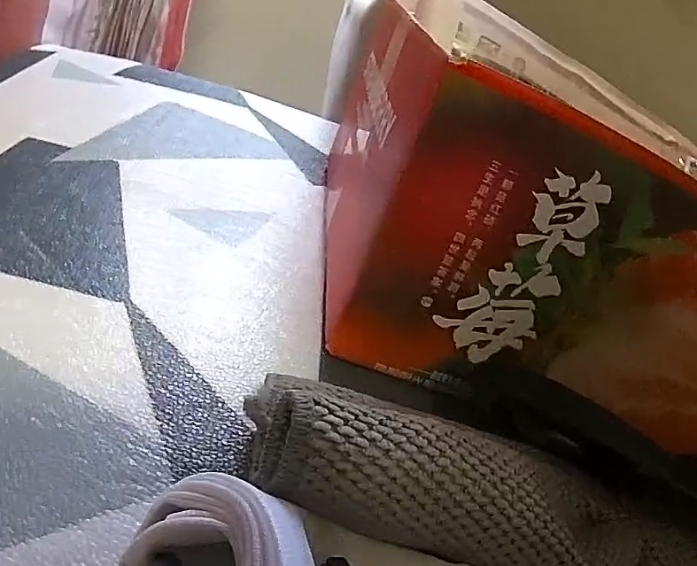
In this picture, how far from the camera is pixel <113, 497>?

Estimated at 173 millimeters.

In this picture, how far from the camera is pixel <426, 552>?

Estimated at 168 millimeters.

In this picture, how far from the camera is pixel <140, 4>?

Estimated at 691 millimeters.

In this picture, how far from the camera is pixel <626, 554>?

Estimated at 206 millimeters.

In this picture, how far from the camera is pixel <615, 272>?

Estimated at 246 millimeters.

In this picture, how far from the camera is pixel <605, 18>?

Estimated at 472 millimeters.

